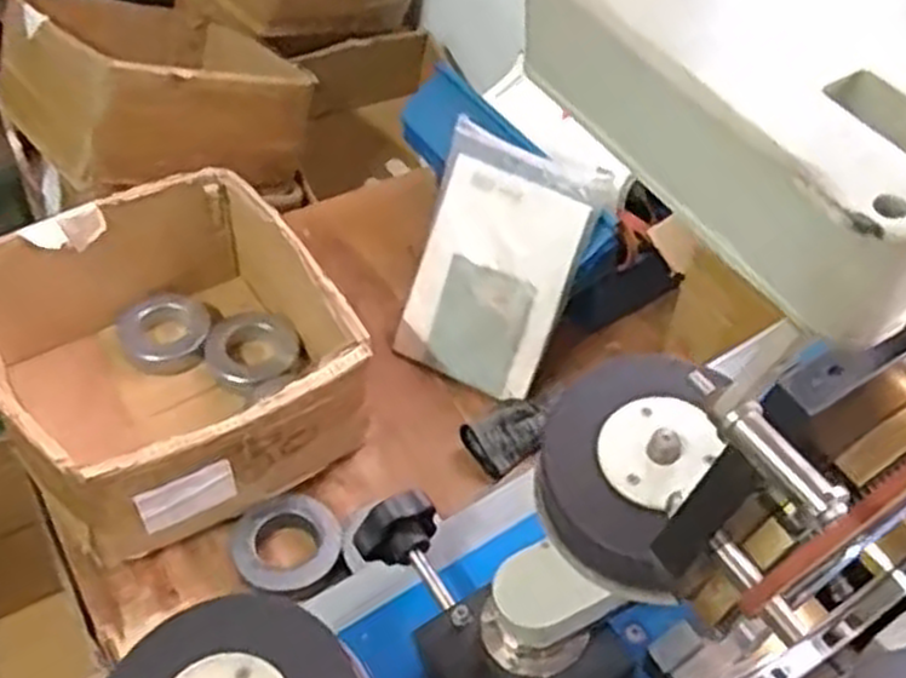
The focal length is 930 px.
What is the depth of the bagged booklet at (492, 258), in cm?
106.7
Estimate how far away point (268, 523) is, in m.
0.915
